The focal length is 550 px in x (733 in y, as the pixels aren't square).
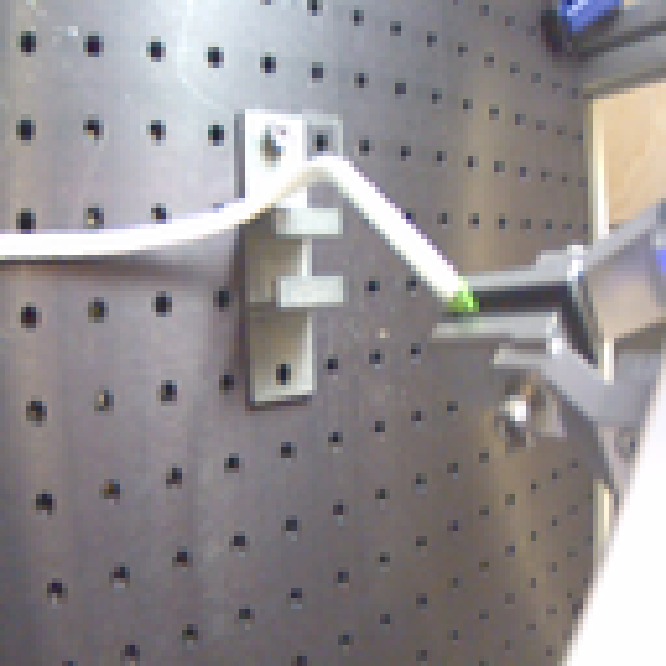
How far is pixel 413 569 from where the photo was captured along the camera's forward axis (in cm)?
26.8

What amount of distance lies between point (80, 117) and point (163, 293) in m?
0.059

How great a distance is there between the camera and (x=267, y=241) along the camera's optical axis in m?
0.214

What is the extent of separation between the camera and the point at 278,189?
0.187m

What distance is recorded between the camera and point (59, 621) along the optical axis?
170mm

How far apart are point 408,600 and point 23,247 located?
215 millimetres

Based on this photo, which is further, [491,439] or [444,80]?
[491,439]

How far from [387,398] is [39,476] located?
155 mm

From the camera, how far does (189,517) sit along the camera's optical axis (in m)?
0.200

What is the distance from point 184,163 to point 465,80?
6.65 inches

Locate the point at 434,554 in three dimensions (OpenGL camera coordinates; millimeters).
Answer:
(51, -86, -276)

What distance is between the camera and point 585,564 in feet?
1.228

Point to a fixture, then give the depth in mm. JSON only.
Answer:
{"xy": [288, 262], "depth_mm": 220}

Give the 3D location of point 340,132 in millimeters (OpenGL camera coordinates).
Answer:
(1, 69, -240)

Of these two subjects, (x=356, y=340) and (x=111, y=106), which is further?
(x=356, y=340)

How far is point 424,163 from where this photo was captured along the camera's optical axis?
0.884 feet

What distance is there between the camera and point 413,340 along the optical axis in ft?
0.870

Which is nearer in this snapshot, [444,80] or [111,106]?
[111,106]

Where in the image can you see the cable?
[158,236]
